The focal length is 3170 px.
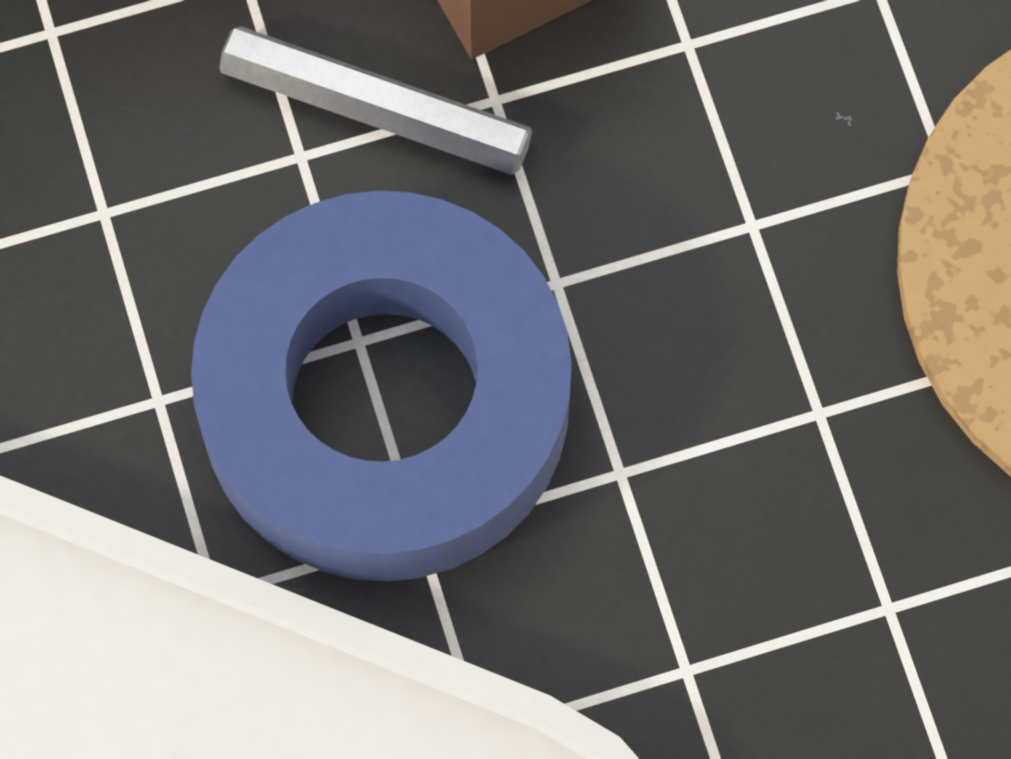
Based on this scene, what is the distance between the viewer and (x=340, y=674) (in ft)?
1.733

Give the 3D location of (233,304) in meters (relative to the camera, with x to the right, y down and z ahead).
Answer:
(-0.045, -0.012, 0.531)

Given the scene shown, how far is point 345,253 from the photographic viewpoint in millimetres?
533

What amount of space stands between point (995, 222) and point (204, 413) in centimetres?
14.1

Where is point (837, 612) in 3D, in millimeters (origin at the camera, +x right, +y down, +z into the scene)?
(56, 39, 535)

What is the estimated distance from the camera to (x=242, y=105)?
1.843 ft

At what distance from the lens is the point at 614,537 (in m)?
0.539

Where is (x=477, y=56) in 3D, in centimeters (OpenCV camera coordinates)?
(-0.5, -5.7, 56.5)

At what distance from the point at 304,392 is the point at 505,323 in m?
0.040

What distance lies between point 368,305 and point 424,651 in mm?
63

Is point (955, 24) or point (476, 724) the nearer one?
point (476, 724)

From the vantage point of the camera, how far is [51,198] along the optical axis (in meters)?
0.557

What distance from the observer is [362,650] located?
1.713 feet

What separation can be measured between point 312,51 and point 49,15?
49 mm

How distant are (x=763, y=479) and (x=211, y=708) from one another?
0.101 m

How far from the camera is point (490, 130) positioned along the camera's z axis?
55.2 centimetres

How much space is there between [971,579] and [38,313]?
16.7cm

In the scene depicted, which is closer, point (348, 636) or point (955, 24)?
point (348, 636)

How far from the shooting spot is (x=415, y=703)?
20.74 inches

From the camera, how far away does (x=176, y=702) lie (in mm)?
527
